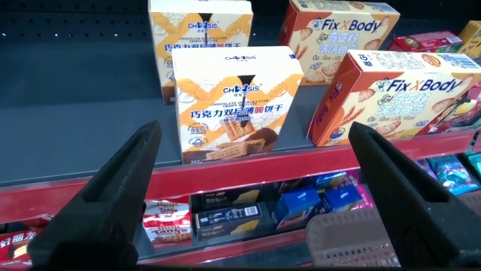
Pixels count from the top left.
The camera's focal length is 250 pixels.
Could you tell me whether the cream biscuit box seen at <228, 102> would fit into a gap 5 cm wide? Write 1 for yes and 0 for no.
0
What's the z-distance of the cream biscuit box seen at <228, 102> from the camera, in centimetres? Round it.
It's about 23 cm away.
